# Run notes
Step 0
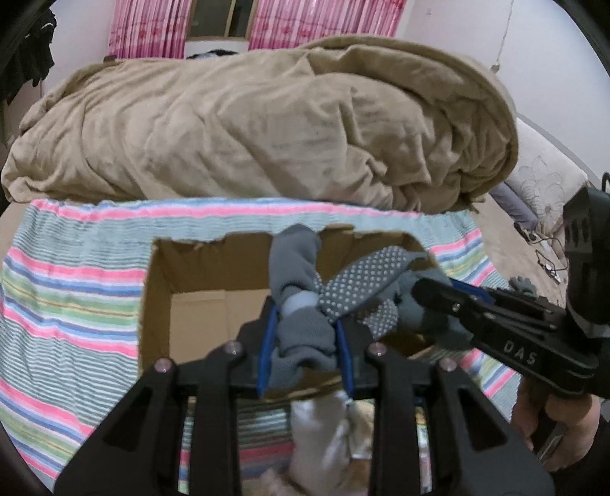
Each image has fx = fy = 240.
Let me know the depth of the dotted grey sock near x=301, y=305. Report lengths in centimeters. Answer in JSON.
{"value_cm": 9.9}

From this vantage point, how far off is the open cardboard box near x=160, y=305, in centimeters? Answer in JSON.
{"value_cm": 15.5}

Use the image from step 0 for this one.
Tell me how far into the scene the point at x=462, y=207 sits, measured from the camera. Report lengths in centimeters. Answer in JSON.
{"value_cm": 59.8}

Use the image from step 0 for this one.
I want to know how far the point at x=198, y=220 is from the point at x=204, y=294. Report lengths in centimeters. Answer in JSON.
{"value_cm": 9.6}

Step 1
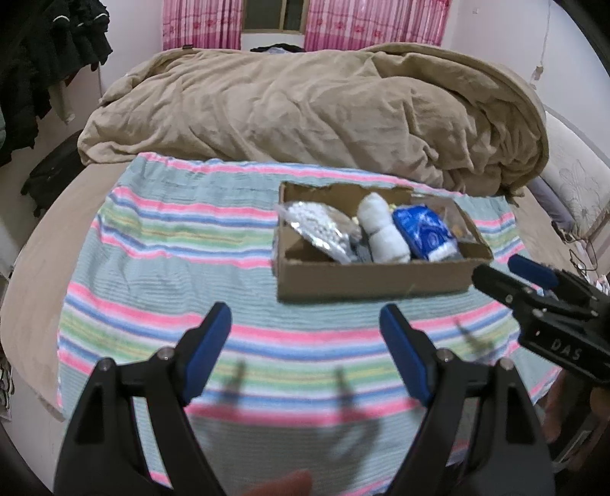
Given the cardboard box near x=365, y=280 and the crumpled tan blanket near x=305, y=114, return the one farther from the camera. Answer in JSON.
{"value": "crumpled tan blanket"}

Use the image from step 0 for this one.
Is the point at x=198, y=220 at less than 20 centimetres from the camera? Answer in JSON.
{"value": false}

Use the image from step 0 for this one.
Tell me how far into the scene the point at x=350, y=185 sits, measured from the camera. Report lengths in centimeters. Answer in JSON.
{"value_cm": 31.3}

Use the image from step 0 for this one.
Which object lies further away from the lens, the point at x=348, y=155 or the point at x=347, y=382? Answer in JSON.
{"value": "point at x=348, y=155"}

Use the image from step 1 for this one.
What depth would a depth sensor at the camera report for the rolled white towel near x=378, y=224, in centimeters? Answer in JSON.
{"value_cm": 23.4}

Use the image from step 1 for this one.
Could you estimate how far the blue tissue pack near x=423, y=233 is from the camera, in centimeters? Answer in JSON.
{"value_cm": 22.1}

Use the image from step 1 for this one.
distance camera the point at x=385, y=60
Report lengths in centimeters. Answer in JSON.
{"value_cm": 40.1}

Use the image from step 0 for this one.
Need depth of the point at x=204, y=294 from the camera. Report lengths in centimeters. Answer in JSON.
{"value_cm": 20.3}

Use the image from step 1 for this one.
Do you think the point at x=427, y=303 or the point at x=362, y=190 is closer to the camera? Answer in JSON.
{"value": "point at x=427, y=303"}

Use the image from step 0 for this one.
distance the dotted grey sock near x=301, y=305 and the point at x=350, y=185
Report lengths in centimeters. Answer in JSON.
{"value_cm": 25.0}

